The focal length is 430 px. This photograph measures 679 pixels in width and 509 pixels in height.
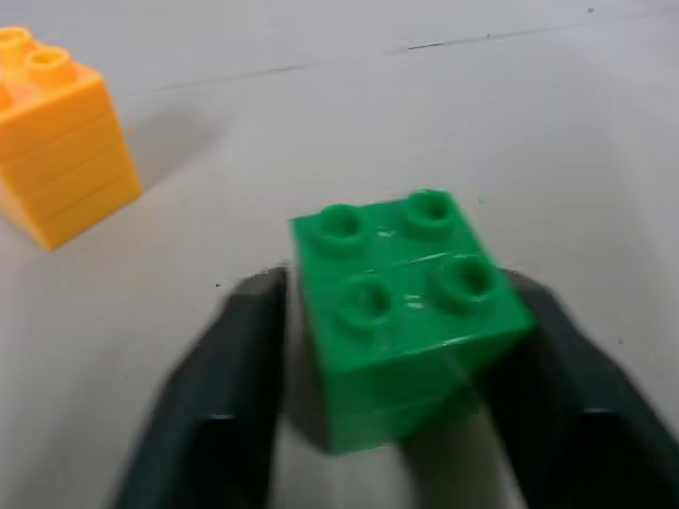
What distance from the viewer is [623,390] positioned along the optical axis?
2.46 inches

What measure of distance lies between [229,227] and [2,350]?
0.062 meters

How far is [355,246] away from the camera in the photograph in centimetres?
7.7

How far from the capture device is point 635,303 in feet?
0.367

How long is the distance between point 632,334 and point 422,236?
0.222 feet

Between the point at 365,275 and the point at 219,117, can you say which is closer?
the point at 365,275

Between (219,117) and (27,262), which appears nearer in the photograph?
(27,262)

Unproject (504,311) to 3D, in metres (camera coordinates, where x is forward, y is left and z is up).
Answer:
(0.070, -0.027, -0.009)

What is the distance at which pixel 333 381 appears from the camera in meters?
0.065

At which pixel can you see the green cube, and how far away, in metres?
[404,299], 0.070 metres

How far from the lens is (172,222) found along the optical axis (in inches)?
5.02

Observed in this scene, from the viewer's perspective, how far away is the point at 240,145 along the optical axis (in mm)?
153

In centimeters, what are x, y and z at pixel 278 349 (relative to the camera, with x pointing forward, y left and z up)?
(8.3, 1.2, -1.8)

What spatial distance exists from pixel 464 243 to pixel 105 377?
82 millimetres

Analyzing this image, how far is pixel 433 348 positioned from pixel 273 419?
3.4 centimetres

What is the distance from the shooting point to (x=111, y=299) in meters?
0.110

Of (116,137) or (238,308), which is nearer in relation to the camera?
(238,308)

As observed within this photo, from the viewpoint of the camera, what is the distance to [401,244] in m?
0.078
